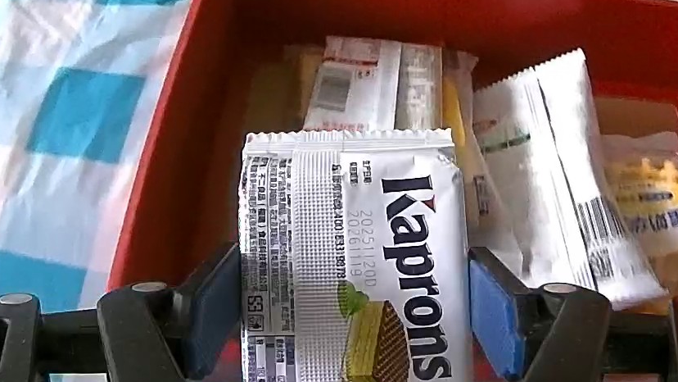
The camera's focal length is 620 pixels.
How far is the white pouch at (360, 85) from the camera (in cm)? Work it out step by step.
Actual size ~ 3.7 cm
Edges: (314, 82), (397, 89)
Size in the image = sqrt((397 - 314)**2 + (89 - 82)**2) = 83 px
Depth = focal length * actual size / size in the image = 620 * 3.7 / 83 = 27.6 cm
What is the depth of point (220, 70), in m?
0.292
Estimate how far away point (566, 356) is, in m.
0.079
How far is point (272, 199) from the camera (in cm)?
14.8
